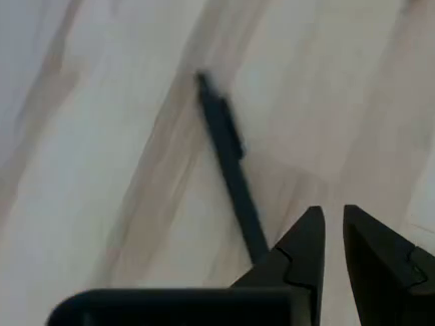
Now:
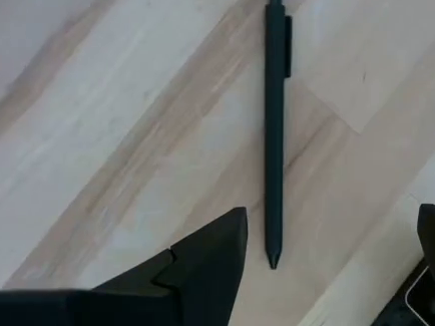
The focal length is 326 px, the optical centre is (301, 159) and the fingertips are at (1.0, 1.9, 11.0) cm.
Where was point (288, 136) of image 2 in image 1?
[263, 213]
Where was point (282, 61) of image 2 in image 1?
[230, 145]
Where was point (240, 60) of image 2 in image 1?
[188, 155]
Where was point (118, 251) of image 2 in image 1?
out of view
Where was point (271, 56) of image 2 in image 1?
[218, 143]
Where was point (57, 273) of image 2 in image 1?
out of view
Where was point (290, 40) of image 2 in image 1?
[232, 121]
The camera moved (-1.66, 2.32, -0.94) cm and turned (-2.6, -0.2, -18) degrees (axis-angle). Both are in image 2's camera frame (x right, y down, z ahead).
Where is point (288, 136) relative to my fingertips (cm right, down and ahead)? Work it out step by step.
Match in image 1: (263, 213)
Lens distortion: small
Corrected for the turn = (263, 213) rotated by (2.6, 0.2, 18) degrees = (252, 184)
Parallax in y = 184 - 136 = 48 px
Pixels from centre = 184 - 159 = 25 px
Depth = (focal length · move down - pixels from centre · move ahead) / parallax = (326 · 2.32 - 25 · (-0.94)) / 48 = (756.32 - (-23.5)) / 48 = 779.82 / 48 = 16.2 cm
Right of the camera = (x - centre x) · depth / focal length = (288 - 301) · 16.2 / 326 = -0.6 cm
Down from the camera = (y - centre y) · depth / focal length = (136 - 159) · 16.2 / 326 = -1.1 cm
Offset = (right, down, depth) - fingertips = (-0.6, -1.1, 16.2) - (1.0, 1.9, 11.0) = (-1.6, -3.0, 5.2) cm
Between the fingers? no
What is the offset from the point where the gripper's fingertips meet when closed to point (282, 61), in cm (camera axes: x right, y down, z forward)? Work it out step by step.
Match in image 1: (230, 145)
Lens distortion: small
Corrected for the turn = (230, 145) rotated by (2.6, 0.2, 18) degrees = (241, 109)
Parallax in y = 109 - 61 = 48 px
Pixels from centre = 109 - 159 = -50 px
Depth = (focal length · move down - pixels from centre · move ahead) / parallax = (326 · 2.32 - (-50) · (-0.94)) / 48 = (756.32 - 47) / 48 = 709.32 / 48 = 14.8 cm
Right of the camera = (x - centre x) · depth / focal length = (282 - 301) · 14.8 / 326 = -0.9 cm
Down from the camera = (y - centre y) · depth / focal length = (61 - 159) · 14.8 / 326 = -4.4 cm
Offset = (right, down, depth) - fingertips = (-0.9, -4.4, 14.8) - (1.0, 1.9, 11.0) = (-1.9, -6.3, 3.8) cm
Between the fingers? no
